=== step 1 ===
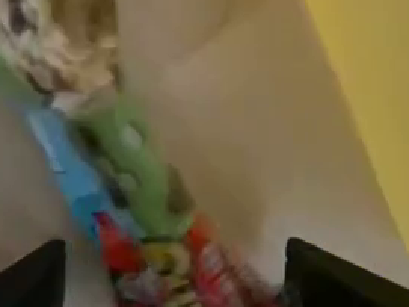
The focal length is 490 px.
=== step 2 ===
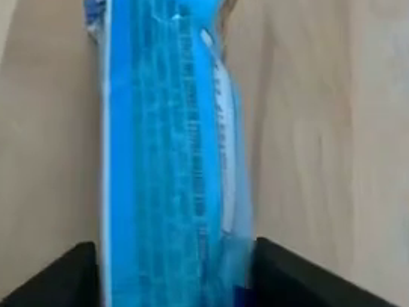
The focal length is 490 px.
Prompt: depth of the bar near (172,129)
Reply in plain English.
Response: Close to 8.7 centimetres.

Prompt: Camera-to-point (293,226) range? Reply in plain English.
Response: The depth is 11.3 centimetres.

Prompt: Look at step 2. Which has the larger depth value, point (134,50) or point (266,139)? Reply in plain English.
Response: That would be point (266,139).

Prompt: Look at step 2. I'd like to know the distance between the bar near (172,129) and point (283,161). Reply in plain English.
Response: approx 4.0 centimetres

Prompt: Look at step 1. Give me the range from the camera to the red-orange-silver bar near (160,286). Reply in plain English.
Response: Roughly 10.4 centimetres from the viewpoint.

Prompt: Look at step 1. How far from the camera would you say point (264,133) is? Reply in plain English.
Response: About 11.1 centimetres from the camera.

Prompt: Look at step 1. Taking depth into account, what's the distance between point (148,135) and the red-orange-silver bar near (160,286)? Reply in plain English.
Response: That's roughly 3.3 centimetres.

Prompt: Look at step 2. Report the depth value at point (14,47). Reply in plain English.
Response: I'd say 11.0 centimetres.

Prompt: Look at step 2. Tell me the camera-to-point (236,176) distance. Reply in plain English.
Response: Point (236,176) sits about 8.8 centimetres away.

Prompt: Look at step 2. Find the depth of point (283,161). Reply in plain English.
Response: 11.8 centimetres.

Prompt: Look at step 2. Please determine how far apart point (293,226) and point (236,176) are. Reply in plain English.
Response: Close to 3.1 centimetres.

